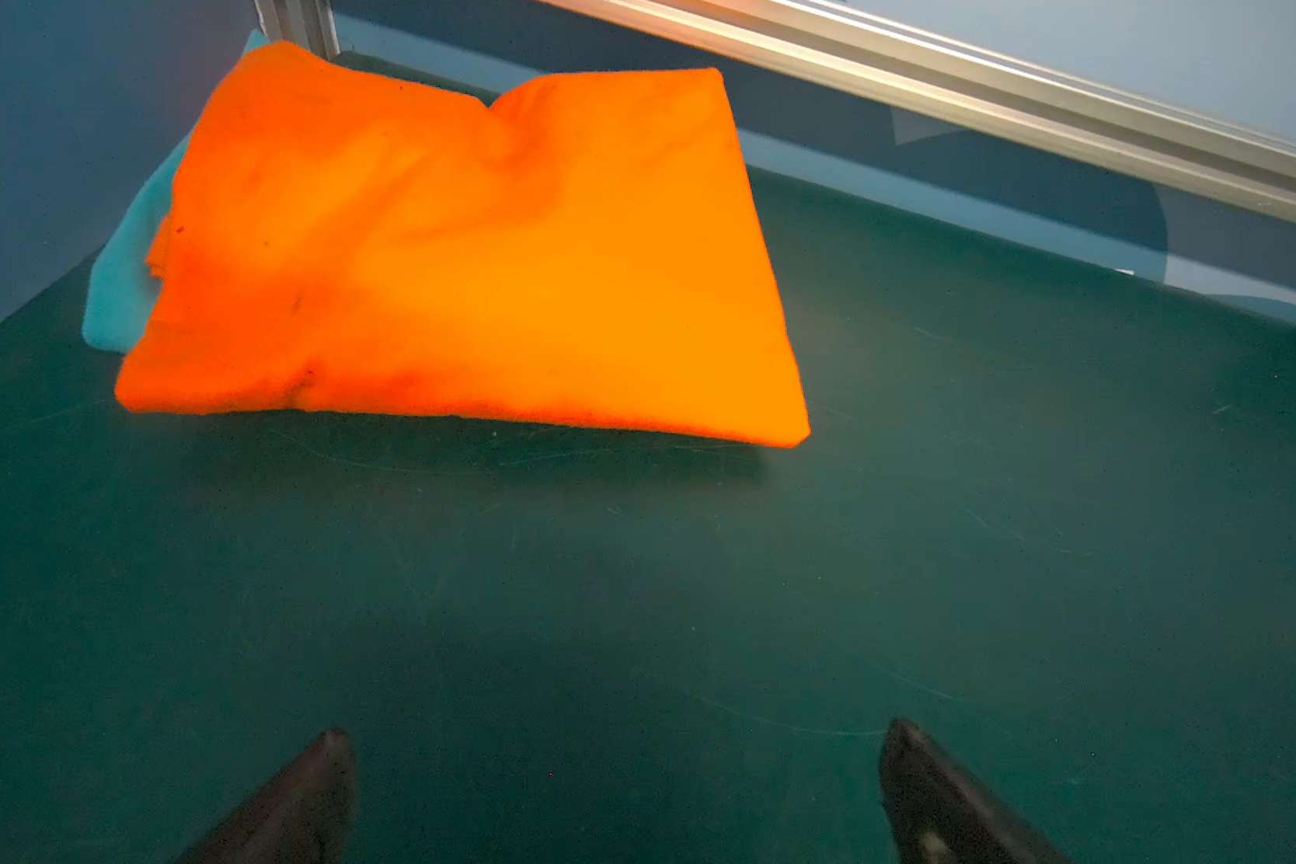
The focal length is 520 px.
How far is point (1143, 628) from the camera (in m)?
0.200
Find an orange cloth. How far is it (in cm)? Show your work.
Position in the image: (412, 250)
Endpoints: (161, 224), (767, 258)
Size in the image = √((767 − 161)² + (258 − 224)²) = 607 px
Real size ≈ 21.9 cm
Distance from the camera = focal length × real size / size in the image = 520 × 21.9 / 607 = 18.8 cm
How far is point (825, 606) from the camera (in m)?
0.183
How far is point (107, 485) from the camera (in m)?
0.166
